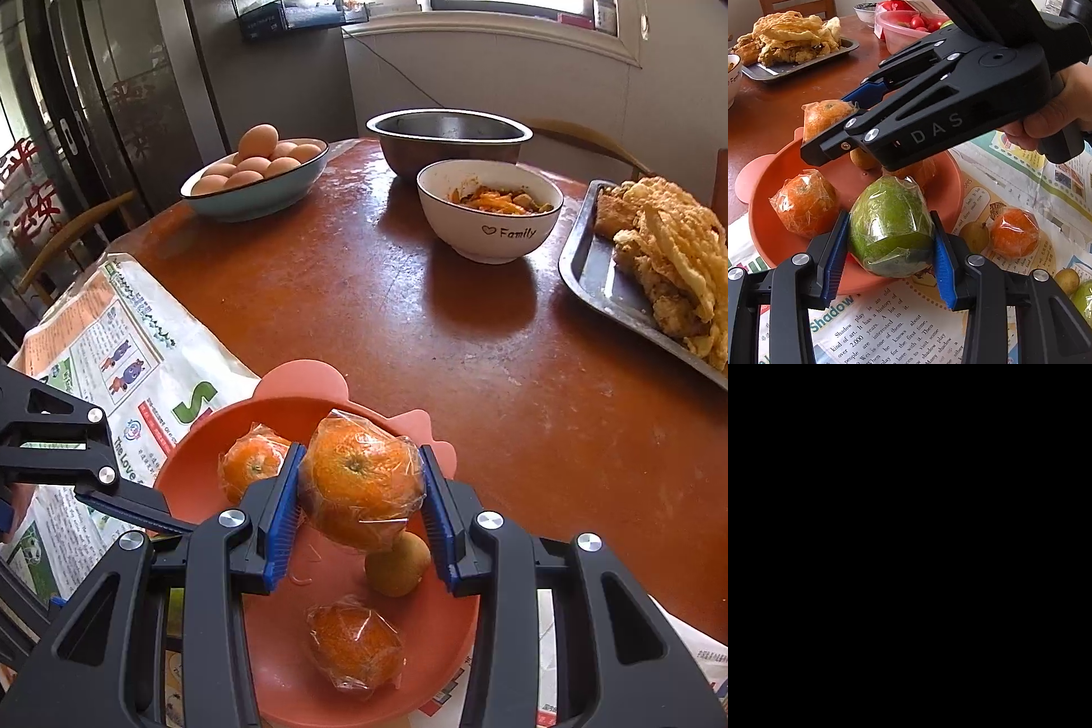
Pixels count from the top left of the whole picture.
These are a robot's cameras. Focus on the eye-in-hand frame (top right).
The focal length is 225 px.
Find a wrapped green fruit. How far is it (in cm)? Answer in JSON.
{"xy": [891, 223], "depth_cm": 9.0}
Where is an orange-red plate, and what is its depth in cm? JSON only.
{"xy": [771, 223], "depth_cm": 13.2}
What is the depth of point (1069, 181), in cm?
20.5
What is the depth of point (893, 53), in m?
0.355
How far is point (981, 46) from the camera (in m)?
0.090
